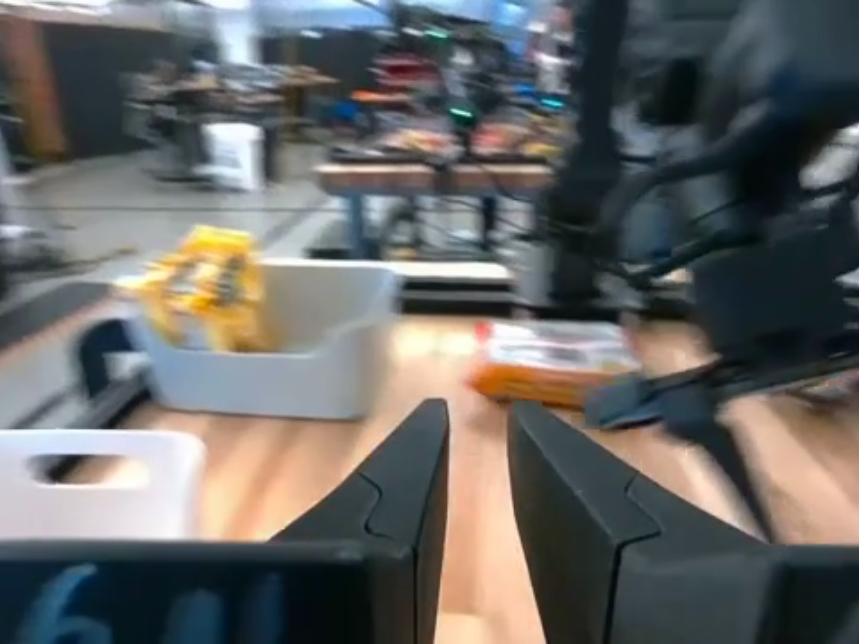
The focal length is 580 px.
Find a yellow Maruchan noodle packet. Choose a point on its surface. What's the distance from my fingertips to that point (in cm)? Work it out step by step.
Where the fingertips would meet: at (485, 428), depth: about 11.0 cm
Yellow Maruchan noodle packet: at (548, 360), depth: about 45.6 cm
Forward = object depth - fingertip depth = 45.6 - 11.0 = 34.6 cm
Right of the fingertips: about 8.2 cm
Down from the fingertips: about 0.7 cm
Total distance = sqrt(forward^2 + right^2 + down^2) = sqrt(34.6^2 + 8.2^2 + 0.7^2) = 35.6 cm
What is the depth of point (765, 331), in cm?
23.4
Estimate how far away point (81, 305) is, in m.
3.11
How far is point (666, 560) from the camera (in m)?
0.05
